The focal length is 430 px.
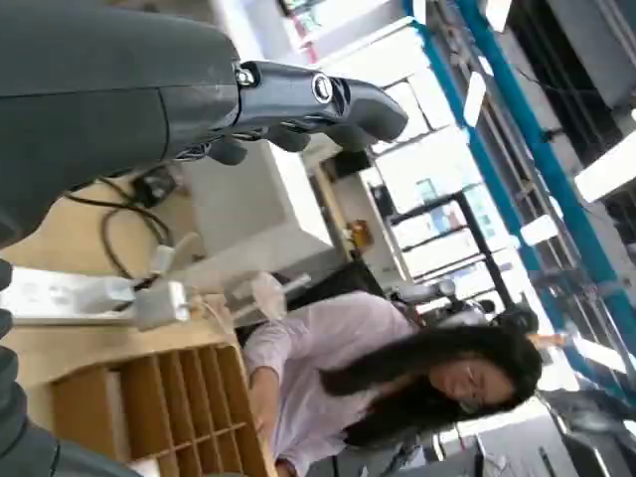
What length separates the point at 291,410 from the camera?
3.142 ft

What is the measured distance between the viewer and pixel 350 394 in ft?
3.11

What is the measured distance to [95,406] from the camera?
0.41 meters

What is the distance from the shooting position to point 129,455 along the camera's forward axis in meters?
0.44

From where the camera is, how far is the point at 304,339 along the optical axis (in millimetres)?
958

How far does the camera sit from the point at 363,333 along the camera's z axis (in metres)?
0.98

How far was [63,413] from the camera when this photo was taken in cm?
41.3

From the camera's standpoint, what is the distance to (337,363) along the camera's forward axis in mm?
965

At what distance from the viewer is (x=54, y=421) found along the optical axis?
413 mm
